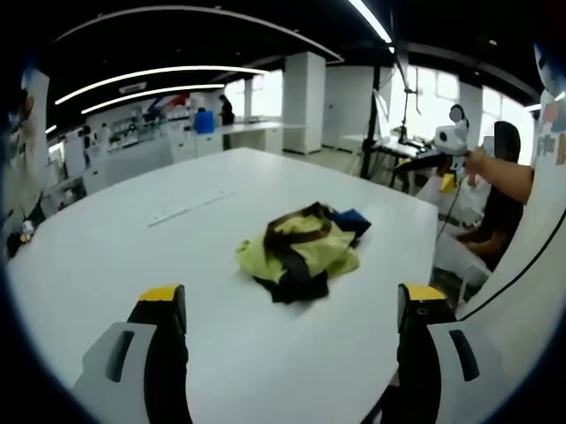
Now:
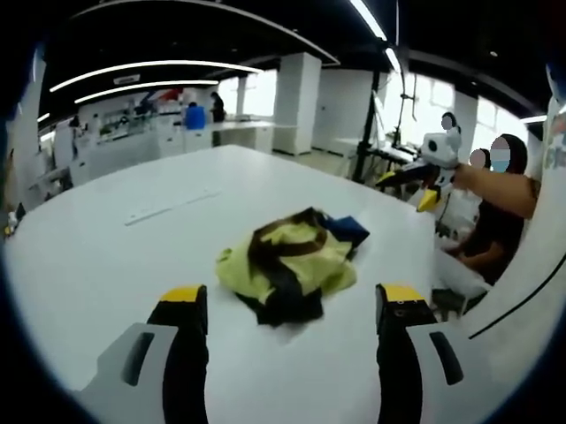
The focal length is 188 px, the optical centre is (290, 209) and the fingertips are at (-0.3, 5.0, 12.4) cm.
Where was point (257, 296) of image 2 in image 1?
[272, 278]
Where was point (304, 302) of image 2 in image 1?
[312, 283]
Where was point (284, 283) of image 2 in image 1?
[294, 266]
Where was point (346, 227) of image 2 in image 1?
[349, 219]
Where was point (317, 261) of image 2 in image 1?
[323, 247]
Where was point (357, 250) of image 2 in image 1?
[361, 239]
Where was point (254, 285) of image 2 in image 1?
[269, 269]
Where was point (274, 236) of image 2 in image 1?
[285, 227]
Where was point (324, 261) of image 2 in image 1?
[329, 248]
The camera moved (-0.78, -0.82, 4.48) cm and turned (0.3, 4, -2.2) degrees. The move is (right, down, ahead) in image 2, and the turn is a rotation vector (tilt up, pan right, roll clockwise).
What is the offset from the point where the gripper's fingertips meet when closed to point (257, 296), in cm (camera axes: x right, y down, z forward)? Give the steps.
Same point in image 1: (272, 278)
Lens distortion: too large to triangulate
Depth ≈ 22.8 cm
Right of the camera ≈ -4.3 cm
Down from the camera ≈ 11.6 cm
From the fingertips = (right, down, depth) − fingertips = (-4.3, 11.6, 22.8) − (-0.3, 5.0, 12.4) = (-4.0, 6.6, 10.4) cm
Between the fingers? no
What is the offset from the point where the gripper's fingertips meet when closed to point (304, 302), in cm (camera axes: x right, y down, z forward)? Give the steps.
Same point in image 1: (312, 283)
Lens distortion: too large to triangulate
Depth ≈ 23.4 cm
Right of the camera ≈ 1.9 cm
Down from the camera ≈ 12.8 cm
From the fingertips = (right, down, depth) − fingertips = (1.9, 12.8, 23.4) − (-0.3, 5.0, 12.4) = (2.2, 7.8, 11.0) cm
Between the fingers? no
